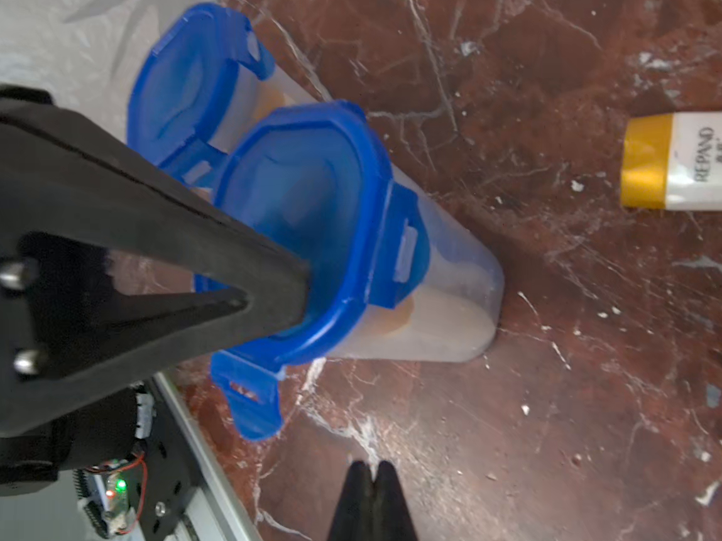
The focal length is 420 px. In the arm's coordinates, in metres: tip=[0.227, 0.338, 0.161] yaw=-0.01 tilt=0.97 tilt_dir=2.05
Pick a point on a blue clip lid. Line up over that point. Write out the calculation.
Blue clip lid: pixel (182, 93)
Spot straight below the gripper: (542, 437)
Error right in the image ≈ -0.107 m
Error up in the image ≈ 0.143 m
Image right, in the arm's axes = (cos(yaw), sin(yaw)) = (cos(-0.01), sin(-0.01)) = (1.000, -0.010)
Image up, in the arm's axes = (-sin(yaw), cos(yaw)) = (0.010, 1.000)
Move = error right * image right + error up * image up = -0.107 * (1.000, -0.010) + 0.143 * (0.010, 1.000) = (-0.106, 0.144) m
Goal = tip + move = (0.227, 0.338) + (-0.106, 0.144) = (0.121, 0.482) m
Length of the move = sqrt((-0.106)^2 + 0.144^2) = 0.179 m
Lined up before moving (within 0.02 m)? 0.179 >= 0.02, so no
